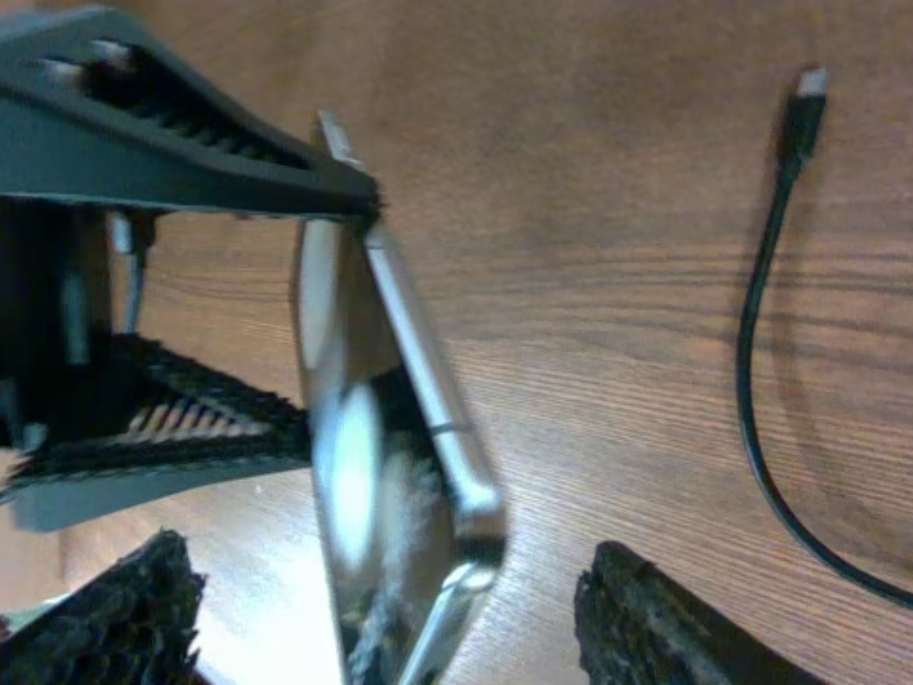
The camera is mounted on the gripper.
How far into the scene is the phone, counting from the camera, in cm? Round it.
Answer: Close to 9 cm.
